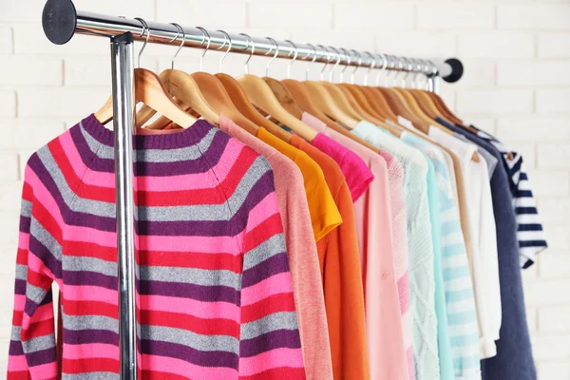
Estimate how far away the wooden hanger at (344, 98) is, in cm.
145.9
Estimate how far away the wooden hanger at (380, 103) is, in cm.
160.8
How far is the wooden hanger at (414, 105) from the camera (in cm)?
168.9
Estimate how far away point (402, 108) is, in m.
1.655
